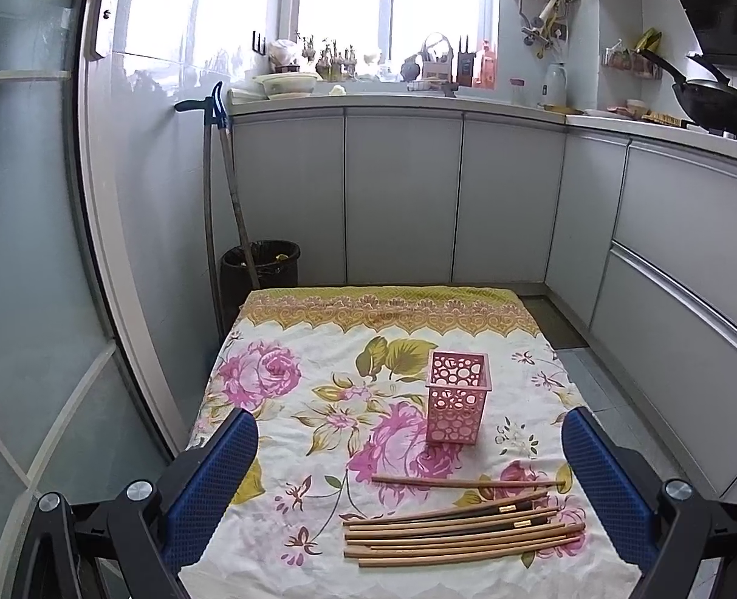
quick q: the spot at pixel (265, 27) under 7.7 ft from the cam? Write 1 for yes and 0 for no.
1

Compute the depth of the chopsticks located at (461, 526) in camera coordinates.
1.1 ft

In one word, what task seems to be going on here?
Tidying

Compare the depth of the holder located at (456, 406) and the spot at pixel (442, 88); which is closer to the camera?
the holder located at (456, 406)

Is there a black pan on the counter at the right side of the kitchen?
Yes, there is.

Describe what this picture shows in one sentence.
A gripper's two blue-padded fingers frame a table with a floral cloth, holding a pink openwork container and several thin wooden sticks, in a kitchen with grey cabinets.

